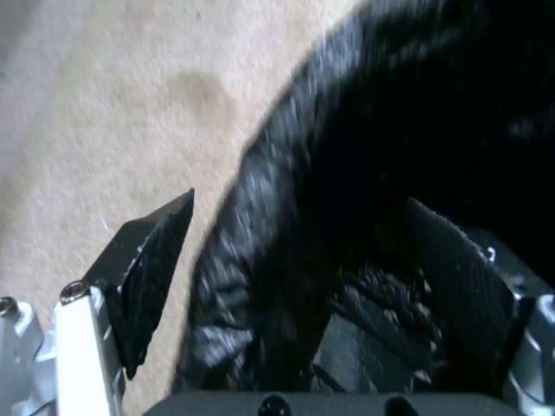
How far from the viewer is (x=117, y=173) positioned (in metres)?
0.366

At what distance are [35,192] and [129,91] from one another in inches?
5.98

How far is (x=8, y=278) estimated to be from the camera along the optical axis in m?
0.326

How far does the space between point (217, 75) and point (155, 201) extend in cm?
16.4

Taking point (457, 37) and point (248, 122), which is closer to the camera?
point (457, 37)

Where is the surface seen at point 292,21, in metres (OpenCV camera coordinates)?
(0.022, -0.220, 0.444)

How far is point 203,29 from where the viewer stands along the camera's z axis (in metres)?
0.435

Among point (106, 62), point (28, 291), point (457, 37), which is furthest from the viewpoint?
point (106, 62)

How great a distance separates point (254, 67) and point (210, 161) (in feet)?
0.427

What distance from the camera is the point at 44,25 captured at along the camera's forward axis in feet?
1.375

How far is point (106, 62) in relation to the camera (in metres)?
0.409

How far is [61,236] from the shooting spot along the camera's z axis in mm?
338

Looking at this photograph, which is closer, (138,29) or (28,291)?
(28,291)

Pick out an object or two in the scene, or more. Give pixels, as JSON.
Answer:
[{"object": "bin wall", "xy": [323, 190]}]

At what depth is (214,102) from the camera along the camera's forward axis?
1.322ft

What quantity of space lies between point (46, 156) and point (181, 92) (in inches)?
7.26

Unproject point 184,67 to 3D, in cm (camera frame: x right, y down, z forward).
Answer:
(-14.0, -15.6, 41.6)

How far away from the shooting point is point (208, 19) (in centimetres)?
44.0
